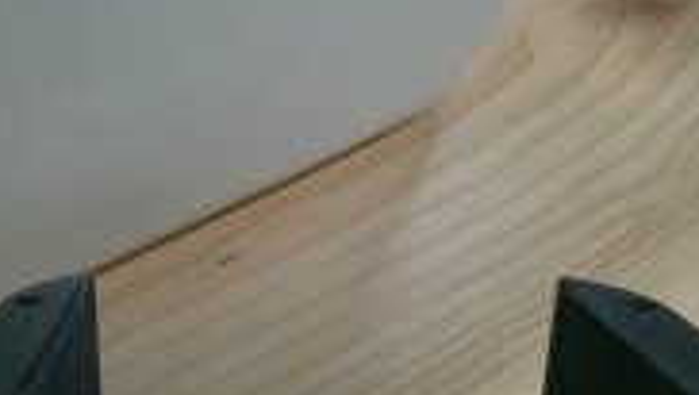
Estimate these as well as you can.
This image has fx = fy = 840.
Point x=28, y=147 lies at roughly 14.9 cm from the camera.
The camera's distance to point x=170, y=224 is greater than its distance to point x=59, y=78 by 5.8 cm.
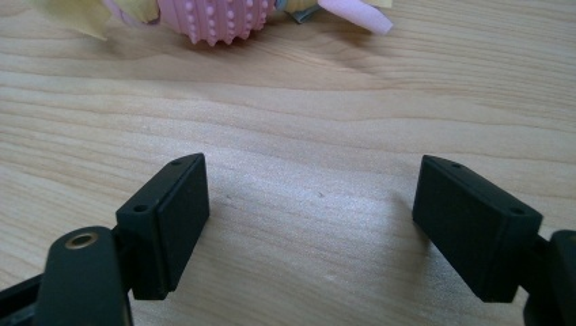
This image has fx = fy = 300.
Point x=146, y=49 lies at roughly 14.1 cm from the camera.
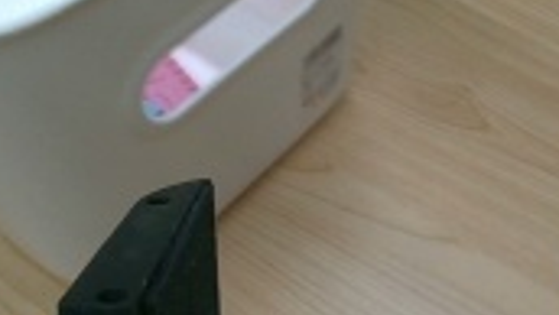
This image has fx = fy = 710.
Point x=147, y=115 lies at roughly 21.9 cm from the camera.
